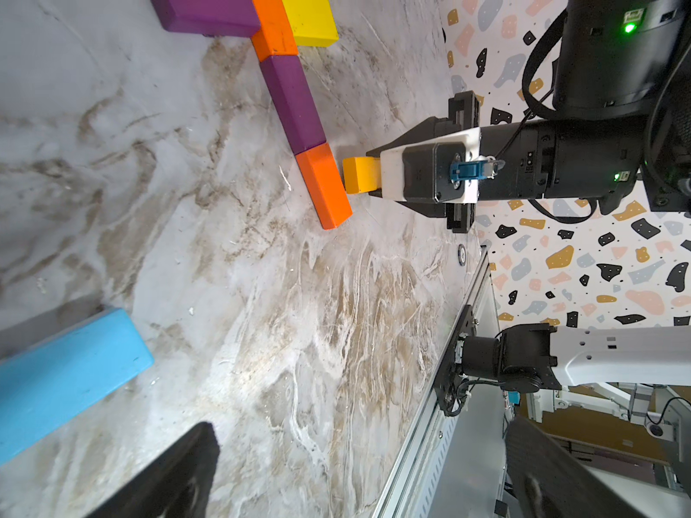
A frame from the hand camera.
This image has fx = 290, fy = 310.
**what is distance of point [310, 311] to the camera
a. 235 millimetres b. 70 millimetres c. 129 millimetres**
a. 235 millimetres

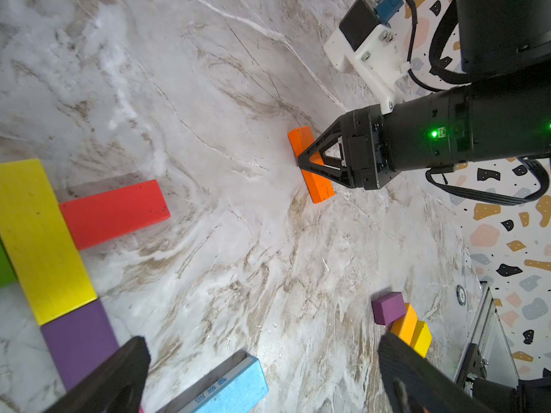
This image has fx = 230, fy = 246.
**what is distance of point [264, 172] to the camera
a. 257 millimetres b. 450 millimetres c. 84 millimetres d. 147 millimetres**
a. 257 millimetres

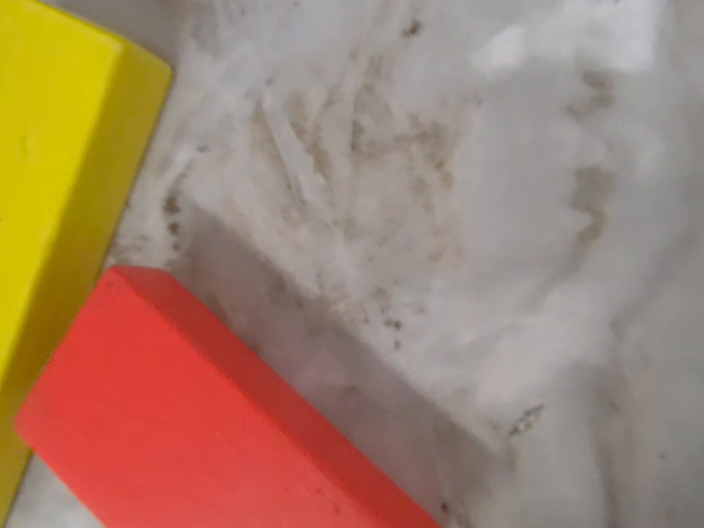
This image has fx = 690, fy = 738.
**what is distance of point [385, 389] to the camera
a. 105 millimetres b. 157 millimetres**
a. 105 millimetres

